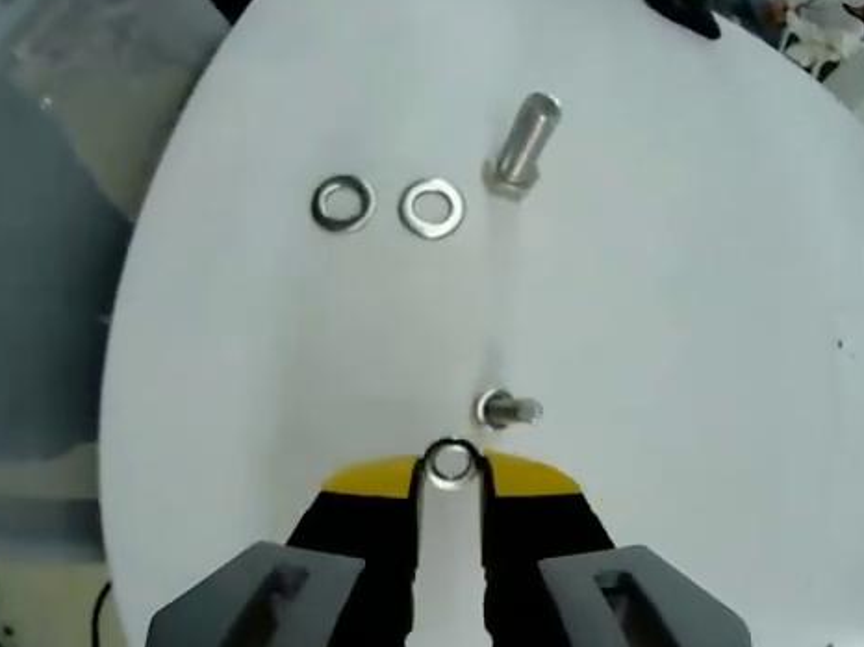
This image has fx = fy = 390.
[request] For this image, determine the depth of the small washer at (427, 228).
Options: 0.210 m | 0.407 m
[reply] 0.210 m
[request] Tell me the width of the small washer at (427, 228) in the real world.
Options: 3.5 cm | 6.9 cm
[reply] 3.5 cm
